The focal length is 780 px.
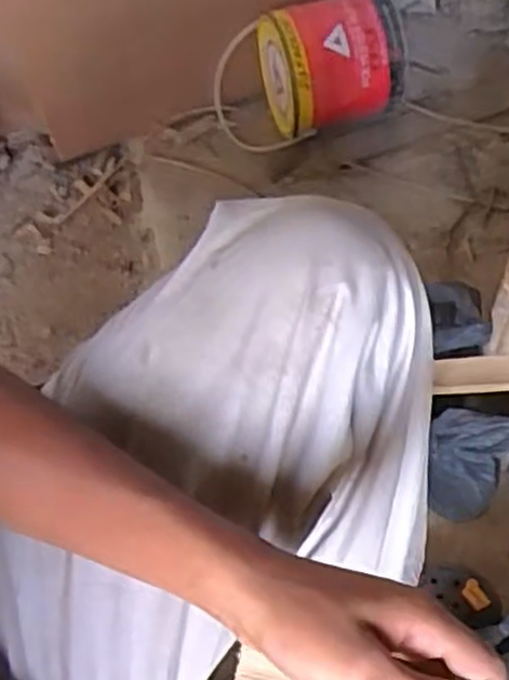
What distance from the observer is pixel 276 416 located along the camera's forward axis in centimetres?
41.2

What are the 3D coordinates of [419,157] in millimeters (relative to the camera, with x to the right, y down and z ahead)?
(231, -246, 1137)

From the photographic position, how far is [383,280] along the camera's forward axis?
1.378 feet

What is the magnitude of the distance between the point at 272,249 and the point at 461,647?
8.75 inches

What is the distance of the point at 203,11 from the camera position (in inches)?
44.51

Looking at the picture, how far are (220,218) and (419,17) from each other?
0.976m

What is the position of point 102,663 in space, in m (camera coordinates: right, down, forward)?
(-0.087, 0.183, 0.427)

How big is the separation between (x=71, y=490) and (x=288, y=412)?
4.60 inches

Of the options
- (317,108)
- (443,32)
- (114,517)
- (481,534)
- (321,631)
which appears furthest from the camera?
(443,32)

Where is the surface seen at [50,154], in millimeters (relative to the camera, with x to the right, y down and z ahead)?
(-289, -256, 1215)

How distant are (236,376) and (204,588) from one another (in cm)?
11.3

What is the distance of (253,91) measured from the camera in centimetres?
115.8

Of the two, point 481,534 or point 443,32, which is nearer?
point 481,534

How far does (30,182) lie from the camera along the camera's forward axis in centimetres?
119.8

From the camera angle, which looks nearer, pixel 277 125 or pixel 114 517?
pixel 114 517

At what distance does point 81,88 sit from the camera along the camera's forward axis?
116.4 cm

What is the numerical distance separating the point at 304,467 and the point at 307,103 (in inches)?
29.45

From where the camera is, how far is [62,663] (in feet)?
1.410

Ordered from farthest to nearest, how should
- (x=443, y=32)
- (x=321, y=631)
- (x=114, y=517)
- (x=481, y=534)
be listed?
(x=443, y=32) > (x=481, y=534) > (x=114, y=517) > (x=321, y=631)

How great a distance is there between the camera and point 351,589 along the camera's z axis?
1.119 ft

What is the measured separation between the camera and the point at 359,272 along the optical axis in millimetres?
414

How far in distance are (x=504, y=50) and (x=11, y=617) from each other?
1126 millimetres
